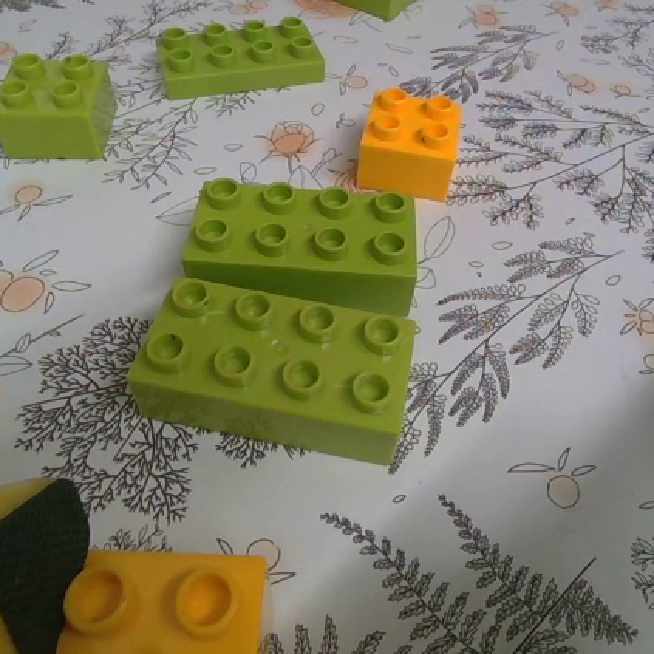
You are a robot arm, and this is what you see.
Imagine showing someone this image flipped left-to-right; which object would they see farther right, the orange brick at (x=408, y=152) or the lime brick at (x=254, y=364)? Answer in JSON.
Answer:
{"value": "the lime brick"}
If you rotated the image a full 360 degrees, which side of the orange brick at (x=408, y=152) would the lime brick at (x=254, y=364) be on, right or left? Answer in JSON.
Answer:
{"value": "left"}
